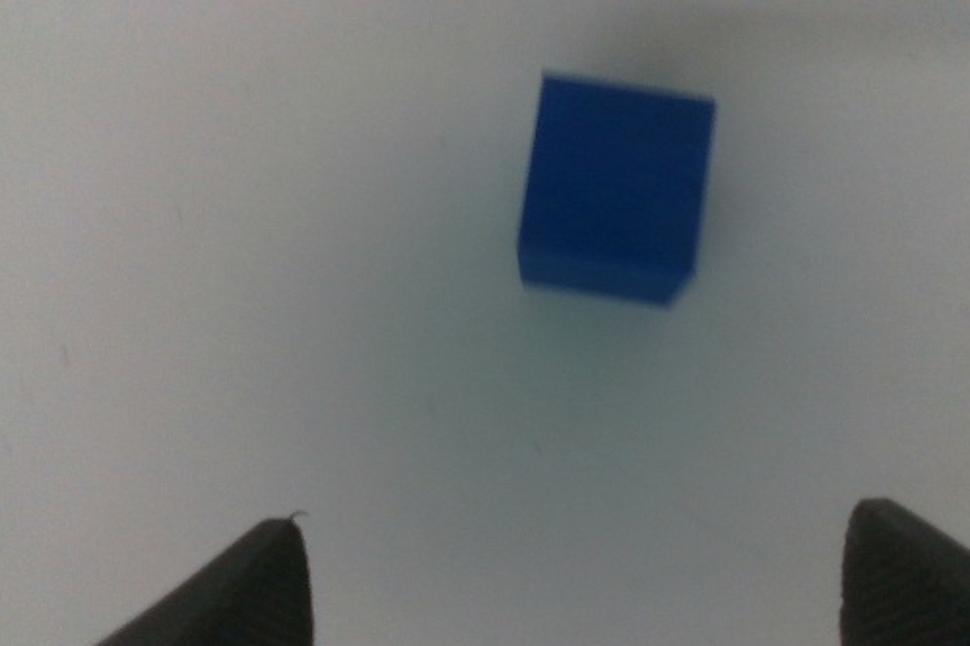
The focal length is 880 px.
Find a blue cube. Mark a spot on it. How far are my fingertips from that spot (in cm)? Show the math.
Where the fingertips would meet: at (575, 578), depth ≈ 11.9 cm
Blue cube: at (615, 187), depth ≈ 23.7 cm
Ahead = object depth - fingertip depth = 23.7 - 11.9 = 11.8 cm
Right of the fingertips ≈ 1.5 cm
Down from the fingertips ≈ -7.5 cm
Straight-line distance = √(ahead² + right² + down²) = √(11.8² + 1.5² + (-7.5)²) = 14.1 cm
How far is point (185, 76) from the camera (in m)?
0.289
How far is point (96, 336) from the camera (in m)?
0.279
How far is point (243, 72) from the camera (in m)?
0.290
